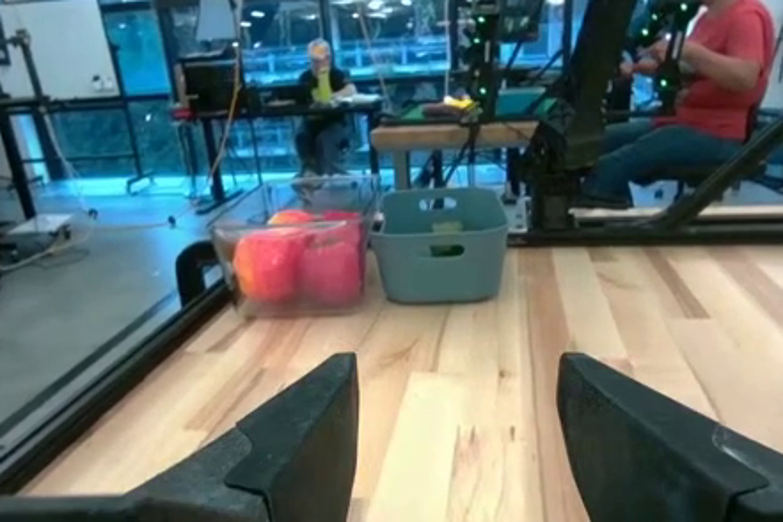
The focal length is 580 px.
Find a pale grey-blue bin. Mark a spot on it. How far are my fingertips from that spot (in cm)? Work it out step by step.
Where the fingertips would meet: at (458, 383), depth: about 11.0 cm
Pale grey-blue bin: at (425, 277), depth: about 57.7 cm
Ahead = object depth - fingertip depth = 57.7 - 11.0 = 46.7 cm
Right of the fingertips: about 1.0 cm
Down from the fingertips: about -2.4 cm
Total distance = sqrt(ahead^2 + right^2 + down^2) = sqrt(46.7^2 + 1.0^2 + (-2.4)^2) = 46.8 cm
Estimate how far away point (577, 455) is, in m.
0.10
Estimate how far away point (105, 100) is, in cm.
469.3
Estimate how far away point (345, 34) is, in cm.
433.3
